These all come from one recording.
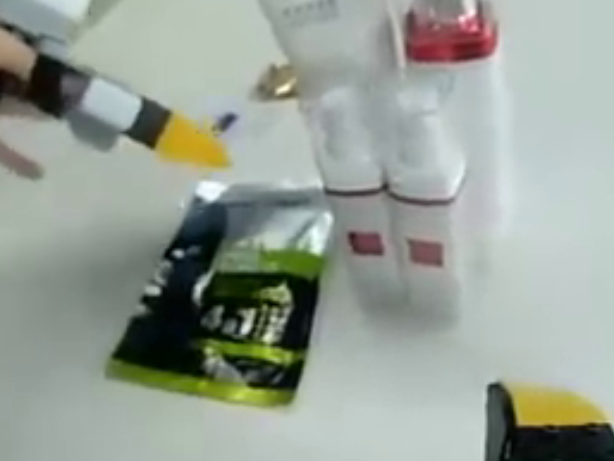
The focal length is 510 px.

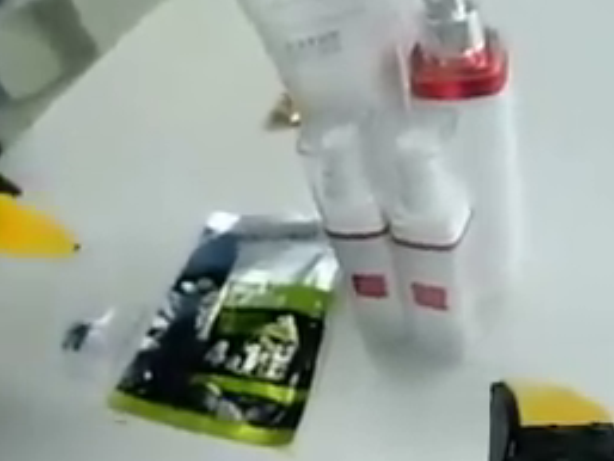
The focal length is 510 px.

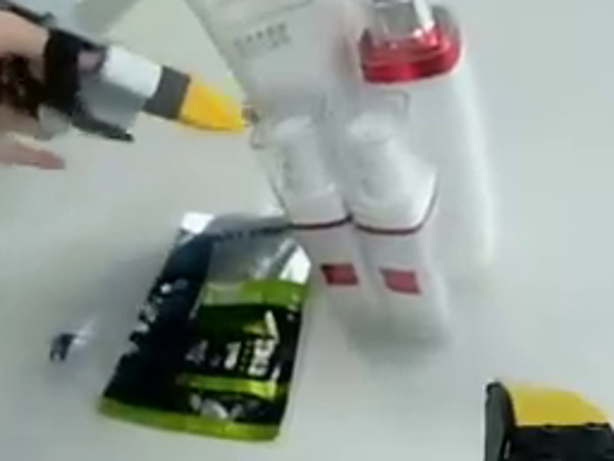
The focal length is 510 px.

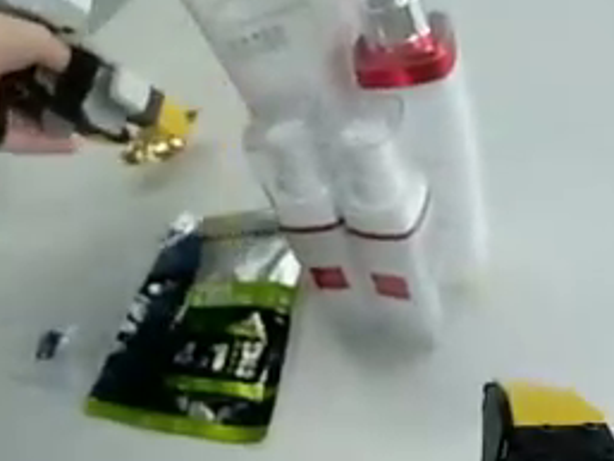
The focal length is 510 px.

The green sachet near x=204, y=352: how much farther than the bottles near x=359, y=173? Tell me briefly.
The green sachet near x=204, y=352 is farther by 3.9 in.
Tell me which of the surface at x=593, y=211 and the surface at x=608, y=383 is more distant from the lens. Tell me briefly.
The surface at x=593, y=211 lies farther out.
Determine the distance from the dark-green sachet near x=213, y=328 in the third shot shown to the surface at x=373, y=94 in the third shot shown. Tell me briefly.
Roughly 6.6 in in a straight line.
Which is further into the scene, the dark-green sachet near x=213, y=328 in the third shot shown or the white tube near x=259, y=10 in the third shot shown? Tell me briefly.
The dark-green sachet lies farther out.
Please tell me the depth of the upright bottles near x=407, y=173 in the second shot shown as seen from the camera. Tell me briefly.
That's 6.6 in.
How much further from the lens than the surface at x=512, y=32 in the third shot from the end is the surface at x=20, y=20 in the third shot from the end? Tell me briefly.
Estimated 97.8 in.
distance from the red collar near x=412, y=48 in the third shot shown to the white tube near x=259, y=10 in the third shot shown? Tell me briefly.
Around 2.3 in.
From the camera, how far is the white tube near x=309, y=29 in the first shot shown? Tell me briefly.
About 7.7 in from the camera.
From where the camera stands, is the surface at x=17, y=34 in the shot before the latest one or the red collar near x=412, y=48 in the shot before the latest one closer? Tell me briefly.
The red collar near x=412, y=48 in the shot before the latest one, I think.
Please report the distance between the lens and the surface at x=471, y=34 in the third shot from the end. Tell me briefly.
That's 6.4 in.
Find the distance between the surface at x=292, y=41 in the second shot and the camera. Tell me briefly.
Around 7.4 in.
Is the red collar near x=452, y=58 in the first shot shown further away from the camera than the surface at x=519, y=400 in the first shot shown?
yes
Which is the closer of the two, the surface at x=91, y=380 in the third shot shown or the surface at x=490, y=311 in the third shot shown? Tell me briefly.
Going with the surface at x=490, y=311 in the third shot shown.
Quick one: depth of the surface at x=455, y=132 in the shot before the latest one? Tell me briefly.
About 7.2 in from the camera.
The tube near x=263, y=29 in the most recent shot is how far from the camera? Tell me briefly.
7.1 in, roughly.
